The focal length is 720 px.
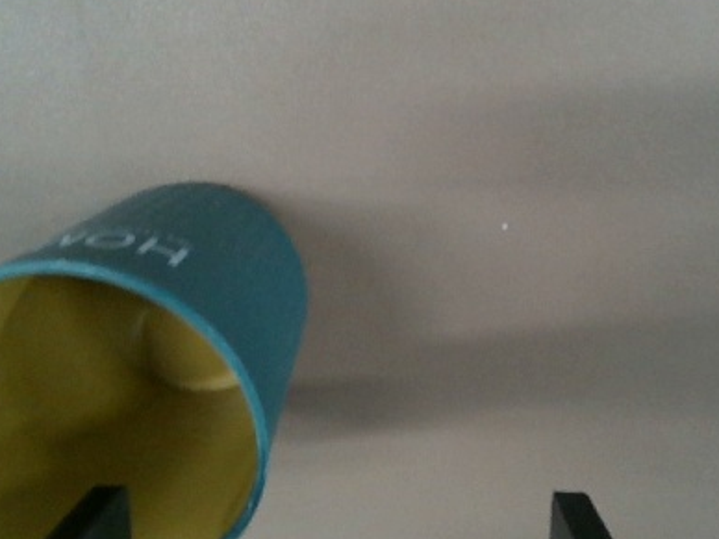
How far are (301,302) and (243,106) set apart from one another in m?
0.065

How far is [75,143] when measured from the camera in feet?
0.768

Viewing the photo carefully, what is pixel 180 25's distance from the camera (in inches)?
8.62

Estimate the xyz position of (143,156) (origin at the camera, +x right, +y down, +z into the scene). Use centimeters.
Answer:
(-6.9, -3.7, 23.4)

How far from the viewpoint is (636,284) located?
0.235 metres

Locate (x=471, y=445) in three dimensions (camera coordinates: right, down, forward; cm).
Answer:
(4.1, 6.3, 25.9)

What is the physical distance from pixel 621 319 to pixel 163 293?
0.514 ft

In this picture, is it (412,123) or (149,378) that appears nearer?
(412,123)

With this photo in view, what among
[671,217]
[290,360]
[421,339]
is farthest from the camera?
[421,339]

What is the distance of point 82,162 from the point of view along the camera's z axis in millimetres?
236

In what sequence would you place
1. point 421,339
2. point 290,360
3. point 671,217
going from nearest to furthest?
point 290,360, point 671,217, point 421,339

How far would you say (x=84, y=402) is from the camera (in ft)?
0.750

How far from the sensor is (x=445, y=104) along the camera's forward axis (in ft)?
0.723

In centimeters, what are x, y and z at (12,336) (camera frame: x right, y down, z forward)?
(-9.7, 1.8, 20.4)

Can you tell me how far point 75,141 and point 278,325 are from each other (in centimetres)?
9.8

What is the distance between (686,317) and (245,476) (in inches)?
5.98

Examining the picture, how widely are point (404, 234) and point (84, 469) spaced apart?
11.9 cm

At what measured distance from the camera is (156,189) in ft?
0.737

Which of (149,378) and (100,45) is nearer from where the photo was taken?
(100,45)

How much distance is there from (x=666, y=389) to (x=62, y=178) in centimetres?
21.7

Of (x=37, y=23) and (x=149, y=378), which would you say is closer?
(x=37, y=23)

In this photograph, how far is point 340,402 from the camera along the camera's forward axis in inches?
10.14

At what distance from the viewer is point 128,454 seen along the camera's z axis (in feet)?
0.727
